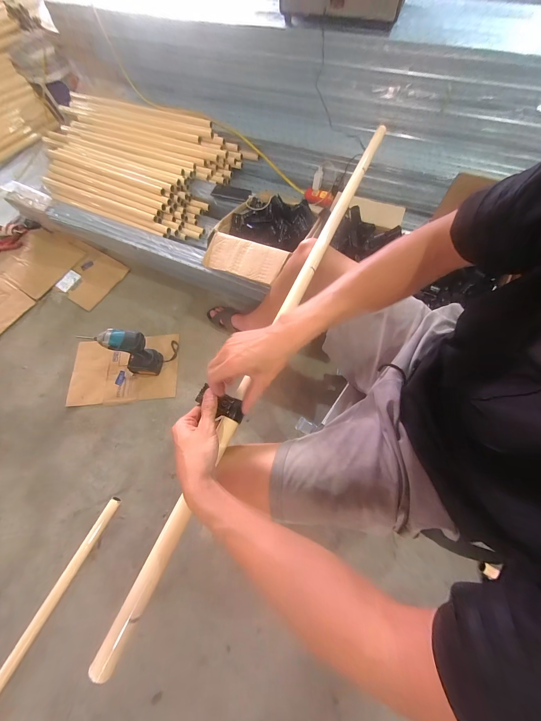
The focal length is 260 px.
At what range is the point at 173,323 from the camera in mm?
1080

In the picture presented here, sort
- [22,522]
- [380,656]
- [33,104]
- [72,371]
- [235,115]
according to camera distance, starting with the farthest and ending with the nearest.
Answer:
[33,104] → [235,115] → [72,371] → [22,522] → [380,656]

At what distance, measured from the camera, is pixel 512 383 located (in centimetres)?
27.1

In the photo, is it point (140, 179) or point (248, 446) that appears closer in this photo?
point (248, 446)

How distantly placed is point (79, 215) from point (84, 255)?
17.2 centimetres

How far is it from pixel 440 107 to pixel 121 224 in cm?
125.7

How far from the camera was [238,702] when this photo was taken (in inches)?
26.81

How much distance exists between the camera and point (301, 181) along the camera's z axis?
115.9 cm

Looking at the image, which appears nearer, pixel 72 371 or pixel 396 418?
pixel 396 418

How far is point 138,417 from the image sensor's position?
3.071 ft

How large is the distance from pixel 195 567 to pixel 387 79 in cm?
167.8

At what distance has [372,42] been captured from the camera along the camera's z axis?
85.8 cm

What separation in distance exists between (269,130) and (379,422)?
4.207ft

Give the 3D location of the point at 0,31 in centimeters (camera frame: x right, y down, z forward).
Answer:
(-160.8, -196.1, 155.5)

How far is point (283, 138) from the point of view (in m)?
1.082

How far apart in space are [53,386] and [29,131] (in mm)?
1674

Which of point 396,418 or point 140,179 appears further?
point 140,179

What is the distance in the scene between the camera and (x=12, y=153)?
1.473m

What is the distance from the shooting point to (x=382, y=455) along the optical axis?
400mm

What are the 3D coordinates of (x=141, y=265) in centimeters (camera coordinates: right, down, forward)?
(-55.9, -41.1, 113.3)

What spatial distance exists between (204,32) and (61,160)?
2.423 ft

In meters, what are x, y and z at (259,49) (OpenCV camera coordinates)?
(-0.042, -1.150, 0.964)

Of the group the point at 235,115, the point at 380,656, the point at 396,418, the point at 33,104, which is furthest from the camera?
the point at 33,104
